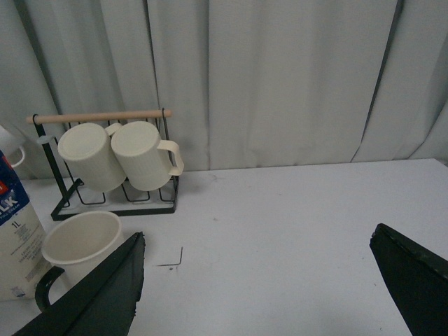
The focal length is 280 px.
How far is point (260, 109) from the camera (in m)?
0.553
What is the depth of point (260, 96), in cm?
53.6
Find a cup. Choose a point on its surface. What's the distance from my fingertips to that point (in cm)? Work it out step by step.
Where the fingertips would meet: pixel (246, 234), depth ≈ 10.0 cm
Cup: pixel (141, 150), depth ≈ 41.4 cm
Ahead = object depth - fingertip depth = 41.4 - 10.0 = 31.4 cm
Right of the fingertips ≈ -13.2 cm
Down from the fingertips ≈ -5.3 cm
Straight-line distance = sqrt(ahead^2 + right^2 + down^2) = sqrt(31.4^2 + (-13.2)^2 + (-5.3)^2) = 34.5 cm
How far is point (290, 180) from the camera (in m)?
0.605
